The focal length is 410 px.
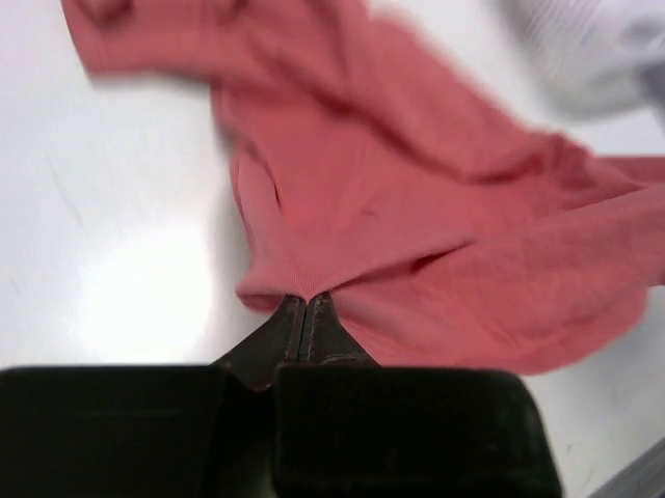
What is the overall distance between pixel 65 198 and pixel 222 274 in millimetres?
136

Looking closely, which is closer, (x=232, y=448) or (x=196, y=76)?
(x=232, y=448)

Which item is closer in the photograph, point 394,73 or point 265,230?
point 265,230

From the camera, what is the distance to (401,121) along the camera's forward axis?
0.382 meters

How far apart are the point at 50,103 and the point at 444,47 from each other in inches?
16.70

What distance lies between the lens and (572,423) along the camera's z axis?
1.277 ft

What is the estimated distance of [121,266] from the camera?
317mm

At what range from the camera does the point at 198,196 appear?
0.351 metres

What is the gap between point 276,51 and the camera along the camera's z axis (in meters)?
0.378

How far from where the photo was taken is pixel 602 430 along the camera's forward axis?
39.6cm

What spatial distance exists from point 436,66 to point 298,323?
1.300 ft

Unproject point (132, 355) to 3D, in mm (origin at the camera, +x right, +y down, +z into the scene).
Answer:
(-143, 76, 301)

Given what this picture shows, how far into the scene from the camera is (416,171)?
390mm

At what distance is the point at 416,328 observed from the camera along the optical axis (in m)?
0.282

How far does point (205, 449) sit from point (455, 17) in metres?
0.599

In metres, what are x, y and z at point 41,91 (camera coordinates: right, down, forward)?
(-0.238, -0.136, 0.339)

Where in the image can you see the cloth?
(416, 206)

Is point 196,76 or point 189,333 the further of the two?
point 196,76
